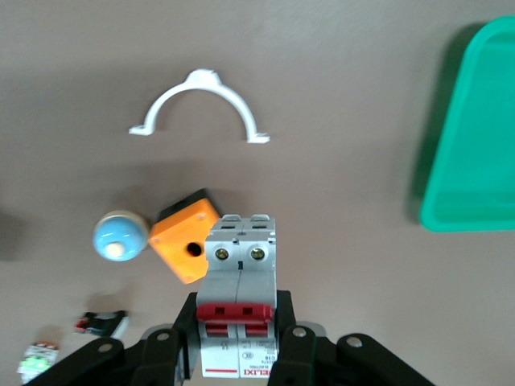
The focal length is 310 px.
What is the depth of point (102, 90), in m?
0.334
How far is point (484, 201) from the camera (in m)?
0.451
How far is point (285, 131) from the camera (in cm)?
37.6
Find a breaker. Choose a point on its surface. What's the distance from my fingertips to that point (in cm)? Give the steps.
Where the fingertips would meet: at (238, 307), depth ≈ 16.4 cm
Breaker: at (236, 297), depth ≈ 13.8 cm
Forward = object depth − fingertip depth = 13.8 − 16.4 = -2.6 cm
Right of the fingertips ≈ 0.1 cm
Down from the fingertips ≈ -1.4 cm
Straight-line distance = √(forward² + right² + down²) = √((-2.6)² + 0.1² + (-1.4)²) = 3.0 cm
